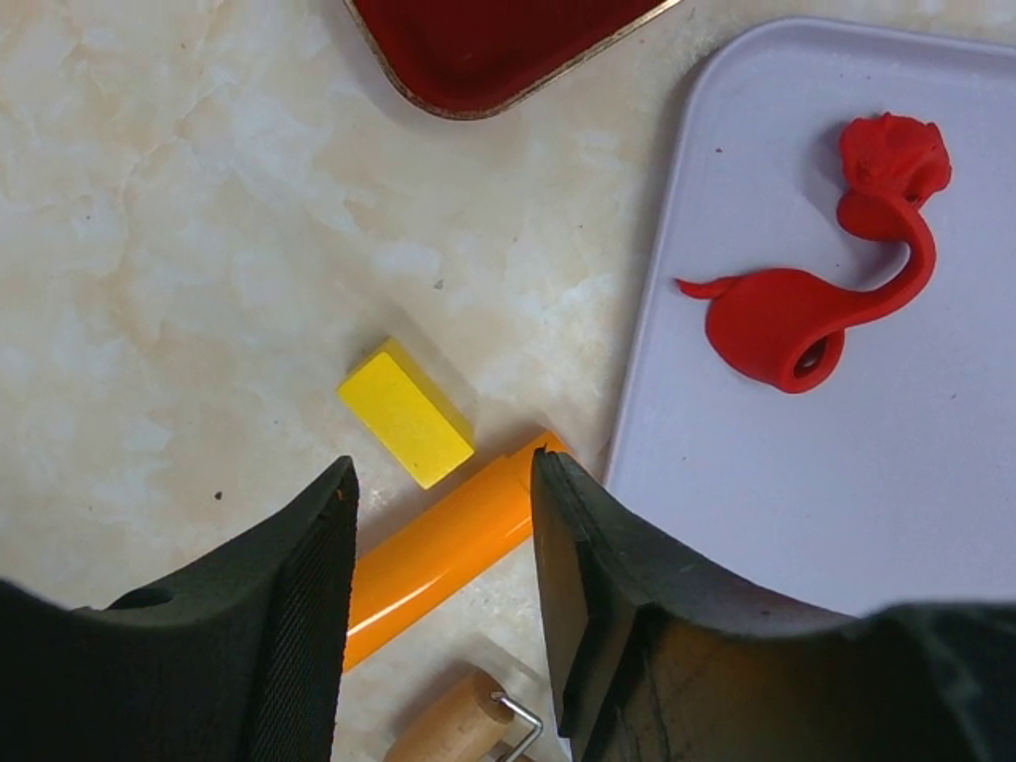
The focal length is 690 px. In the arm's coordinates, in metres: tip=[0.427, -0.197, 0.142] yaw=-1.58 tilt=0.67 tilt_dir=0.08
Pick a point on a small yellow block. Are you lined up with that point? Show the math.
Small yellow block: pixel (405, 413)
Spot straight below the gripper: (475, 367)
Error right in the image ~ -0.024 m
Error up in the image ~ -0.012 m
Image right, in the arm's axes = (cos(yaw), sin(yaw)) = (cos(-1.58), sin(-1.58)) = (-0.009, -1.000)
Image up, in the arm's axes = (-sin(yaw), cos(yaw)) = (1.000, -0.009)
Move = error right * image right + error up * image up = -0.024 * (-0.009, -1.000) + (-0.012) * (1.000, -0.009) = (-0.012, 0.024) m
Target = tip + move = (0.427, -0.197) + (-0.012, 0.024) = (0.415, -0.173) m
Length of the move = sqrt((-0.012)**2 + 0.024**2) = 0.027 m
Lined up (within 0.02 m)? 0.027 >= 0.02, so no
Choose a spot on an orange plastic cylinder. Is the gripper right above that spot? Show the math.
Orange plastic cylinder: pixel (437, 548)
Spot straight below the gripper: (475, 367)
Error right in the image ~ -0.012 m
Error up in the image ~ -0.063 m
Image right, in the arm's axes = (cos(yaw), sin(yaw)) = (cos(-1.58), sin(-1.58)) = (-0.009, -1.000)
Image up, in the arm's axes = (-sin(yaw), cos(yaw)) = (1.000, -0.009)
Move = error right * image right + error up * image up = -0.012 * (-0.009, -1.000) + (-0.063) * (1.000, -0.009) = (-0.063, 0.013) m
Target = tip + move = (0.427, -0.197) + (-0.063, 0.013) = (0.364, -0.184) m
Length of the move = sqrt((-0.063)**2 + 0.013**2) = 0.064 m
Lined up (within 0.02 m)? 0.064 >= 0.02, so no
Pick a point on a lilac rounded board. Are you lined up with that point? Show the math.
Lilac rounded board: pixel (961, 477)
Spot straight below the gripper: (475, 367)
Error right in the image ~ 0.192 m
Error up in the image ~ -0.041 m
Image right, in the arm's axes = (cos(yaw), sin(yaw)) = (cos(-1.58), sin(-1.58)) = (-0.009, -1.000)
Image up, in the arm's axes = (-sin(yaw), cos(yaw)) = (1.000, -0.009)
Move = error right * image right + error up * image up = 0.192 * (-0.009, -1.000) + (-0.041) * (1.000, -0.009) = (-0.043, -0.192) m
Target = tip + move = (0.427, -0.197) + (-0.043, -0.192) = (0.384, -0.389) m
Length of the move = sqrt((-0.043)**2 + (-0.192)**2) = 0.197 m
Lined up (within 0.02 m)? 0.197 >= 0.02, so no
